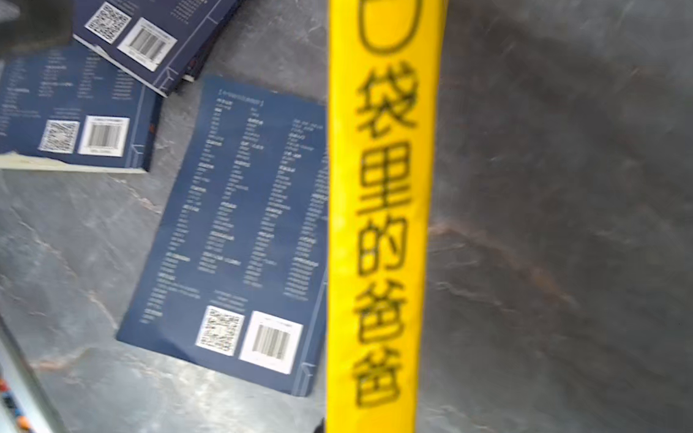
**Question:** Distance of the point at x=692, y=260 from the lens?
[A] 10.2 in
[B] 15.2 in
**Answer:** [A] 10.2 in

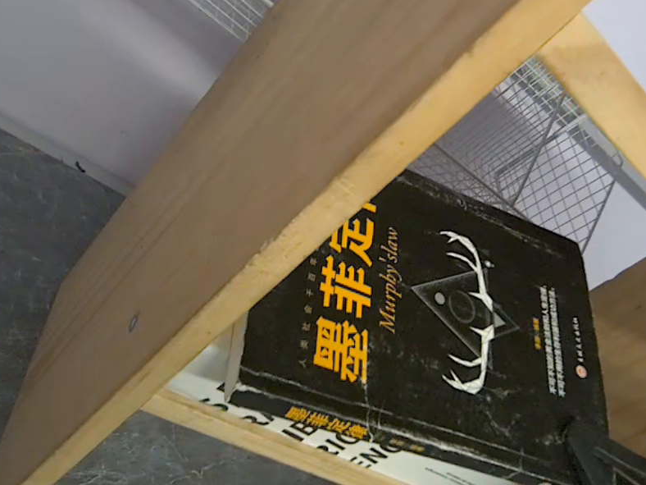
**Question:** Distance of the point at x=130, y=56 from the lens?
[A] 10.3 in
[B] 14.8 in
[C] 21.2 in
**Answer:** [C] 21.2 in

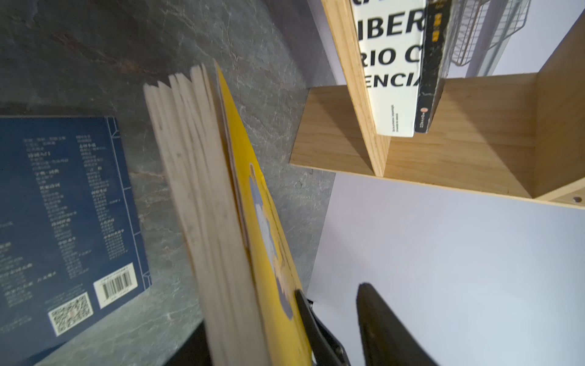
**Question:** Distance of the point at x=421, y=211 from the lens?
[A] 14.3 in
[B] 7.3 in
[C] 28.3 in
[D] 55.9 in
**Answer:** [C] 28.3 in

